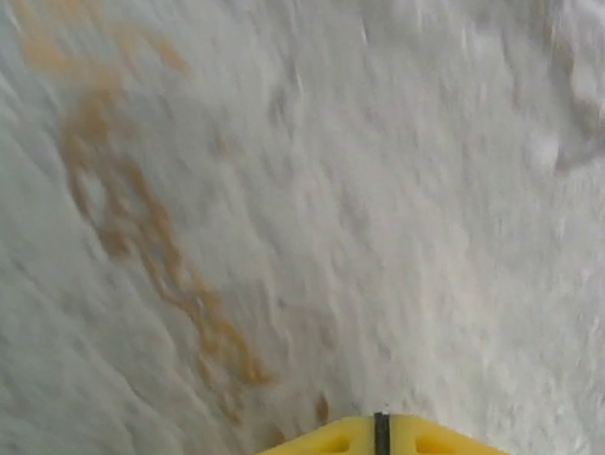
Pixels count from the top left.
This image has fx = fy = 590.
(1) How much distance separates the camera from the surface at x=255, y=326?
A: 4.4 cm
B: 9.4 cm
C: 19.8 cm
Solution: B: 9.4 cm
(2) Tell me the distance between the camera and the surface at x=419, y=62.
A: 9.8 cm
B: 19.5 cm
C: 4.9 cm
Solution: A: 9.8 cm
(3) Tell me the distance between the surface at x=419, y=62 and the surface at x=255, y=326.
A: 5.1 cm
B: 11.0 cm
Solution: A: 5.1 cm
(4) The surface at x=41, y=12 from the surface at x=426, y=187, distance?
A: 6.2 cm
B: 64.8 cm
C: 13.6 cm
D: 29.7 cm
Solution: A: 6.2 cm
(5) i need the depth for the surface at x=324, y=256
A: 17.7 cm
B: 9.6 cm
Solution: B: 9.6 cm
(6) Estimate the camera's range to the surface at x=30, y=317.
A: 8.5 cm
B: 18.1 cm
Solution: A: 8.5 cm
